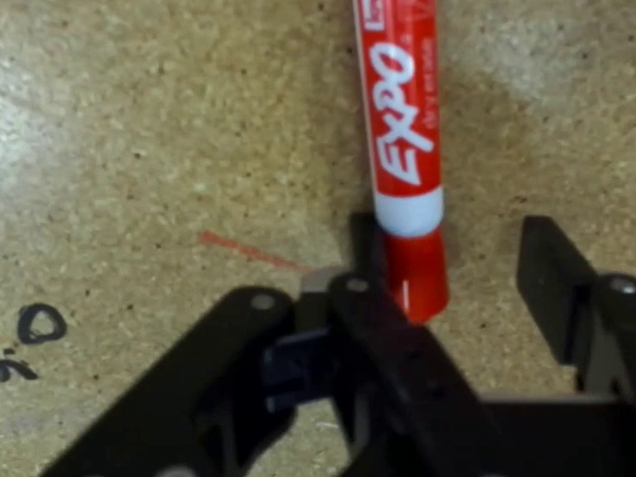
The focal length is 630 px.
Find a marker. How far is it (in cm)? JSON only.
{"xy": [406, 102], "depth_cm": 14.0}
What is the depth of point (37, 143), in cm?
15.2
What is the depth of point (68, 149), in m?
0.154
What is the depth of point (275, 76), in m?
0.154
